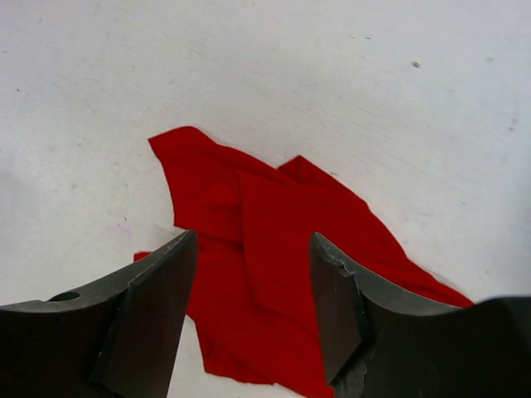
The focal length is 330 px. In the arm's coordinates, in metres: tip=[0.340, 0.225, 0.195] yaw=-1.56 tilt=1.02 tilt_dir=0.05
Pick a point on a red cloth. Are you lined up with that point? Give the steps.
Red cloth: pixel (255, 213)
Going straight down, the gripper lands at: (268, 242)
Error right in the image ≈ -0.012 m
Error up in the image ≈ 0.026 m
Image right, in the arm's axes = (cos(yaw), sin(yaw)) = (cos(-1.56), sin(-1.56)) = (0.011, -1.000)
Image up, in the arm's axes = (-sin(yaw), cos(yaw)) = (1.000, 0.011)
Move = error right × image right + error up × image up = -0.012 × (0.011, -1.000) + 0.026 × (1.000, 0.011) = (0.026, 0.012) m
Goal = tip + move = (0.340, 0.225) + (0.026, 0.012) = (0.366, 0.237) m
Distance to move = √(0.026² + 0.012²) = 0.029 m
Lined up (within 0.02 m)? 0.029 ≥ 0.02, so no
